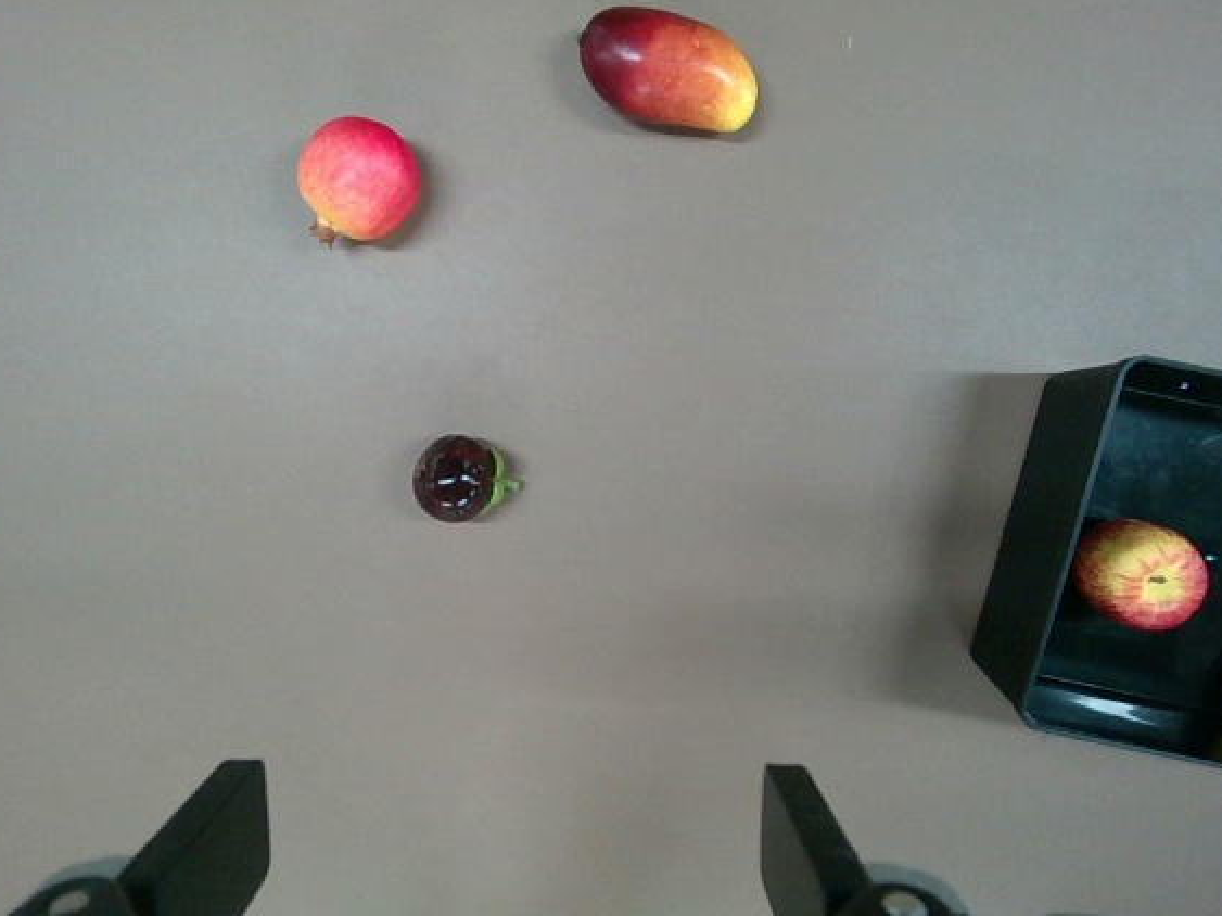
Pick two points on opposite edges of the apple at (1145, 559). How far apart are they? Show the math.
Real span ≈ 6.9 cm
Opposite edges: (1124, 624), (1157, 525)
Span in the image = √((1157 − 1124)² + (624 − 525)²) = 104 px
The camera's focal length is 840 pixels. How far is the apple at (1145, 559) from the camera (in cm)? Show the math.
Distance from the camera = focal length × real span ÷ span in the image = 840 × 6.9 ÷ 104 = 55.7 cm
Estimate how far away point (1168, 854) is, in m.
0.65
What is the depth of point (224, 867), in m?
0.13
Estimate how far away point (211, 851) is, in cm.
12.9
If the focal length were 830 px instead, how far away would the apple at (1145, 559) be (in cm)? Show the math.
Distance from the camera = focal length × real span ÷ span in the image = 830 × 6.9 ÷ 104 = 55.1 cm
